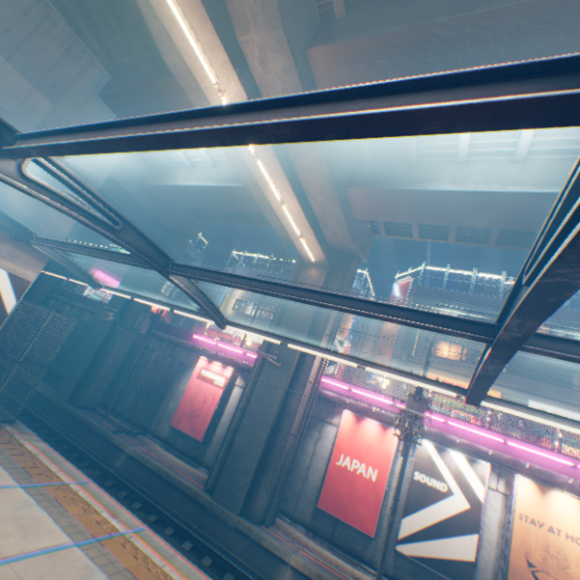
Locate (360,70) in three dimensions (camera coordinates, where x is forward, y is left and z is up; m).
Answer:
(8.76, -1.97, 6.15)

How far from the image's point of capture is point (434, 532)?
12156mm

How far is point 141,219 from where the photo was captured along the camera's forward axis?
71.7ft

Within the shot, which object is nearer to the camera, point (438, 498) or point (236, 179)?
point (438, 498)

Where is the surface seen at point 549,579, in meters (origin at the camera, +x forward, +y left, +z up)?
(10.61, -8.86, -9.90)

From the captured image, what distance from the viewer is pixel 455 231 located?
15.9 meters

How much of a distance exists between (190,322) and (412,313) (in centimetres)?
5244

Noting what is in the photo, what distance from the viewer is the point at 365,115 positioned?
2.06 m

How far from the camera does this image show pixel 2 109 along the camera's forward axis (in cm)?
1092

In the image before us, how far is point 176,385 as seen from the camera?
20339mm

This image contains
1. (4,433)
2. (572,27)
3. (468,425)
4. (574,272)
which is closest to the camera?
(574,272)

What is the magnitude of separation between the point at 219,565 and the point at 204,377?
9.45m

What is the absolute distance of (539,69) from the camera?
176 centimetres

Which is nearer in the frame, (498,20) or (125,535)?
(498,20)

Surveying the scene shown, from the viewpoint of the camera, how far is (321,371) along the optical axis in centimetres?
1587

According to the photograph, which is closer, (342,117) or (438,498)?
(342,117)

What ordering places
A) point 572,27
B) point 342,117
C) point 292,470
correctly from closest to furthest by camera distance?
point 342,117, point 572,27, point 292,470

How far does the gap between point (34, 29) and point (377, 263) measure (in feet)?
163

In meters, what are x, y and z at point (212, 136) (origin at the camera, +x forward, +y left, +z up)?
(2.76, 0.69, 1.37)

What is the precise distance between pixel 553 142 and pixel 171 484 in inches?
809

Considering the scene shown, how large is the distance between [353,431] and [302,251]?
937cm

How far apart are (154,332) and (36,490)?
47.1ft

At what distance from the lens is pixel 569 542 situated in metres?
10.8
